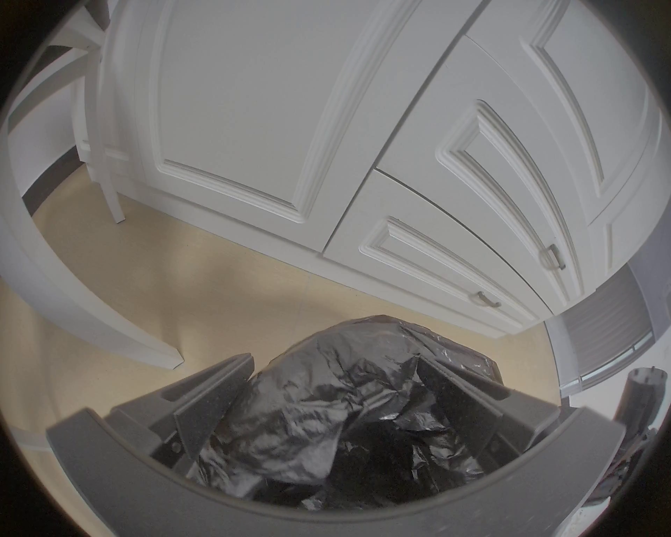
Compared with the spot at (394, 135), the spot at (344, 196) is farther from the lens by 7.3 centimetres.
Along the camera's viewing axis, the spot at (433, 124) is 14.4 centimetres out.
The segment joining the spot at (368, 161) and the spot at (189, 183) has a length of 29.3 centimetres.
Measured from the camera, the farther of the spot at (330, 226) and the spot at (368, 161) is the spot at (330, 226).
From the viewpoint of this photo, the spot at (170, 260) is 28.1 centimetres away.
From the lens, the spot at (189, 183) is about 24.0 centimetres away.
